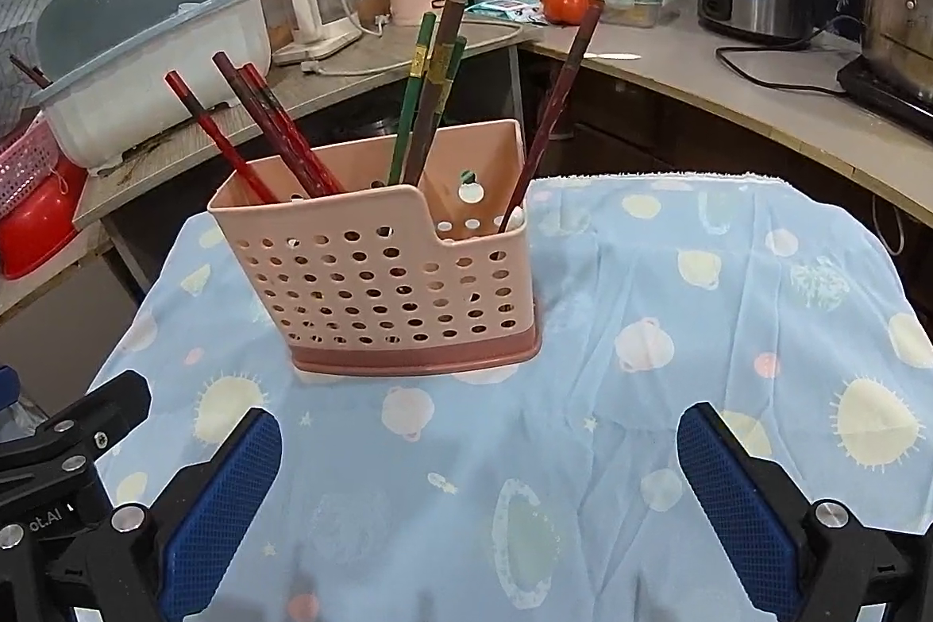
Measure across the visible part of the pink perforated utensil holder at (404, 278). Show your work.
Actual size ~ 15.8 cm
Edge pixels: (360, 140), (392, 375)
Size in pixels = sqrt((392 - 360)**2 + (375 - 140)**2) = 237 px
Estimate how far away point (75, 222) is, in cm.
49.7
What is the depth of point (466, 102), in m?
0.983
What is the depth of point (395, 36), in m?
0.834
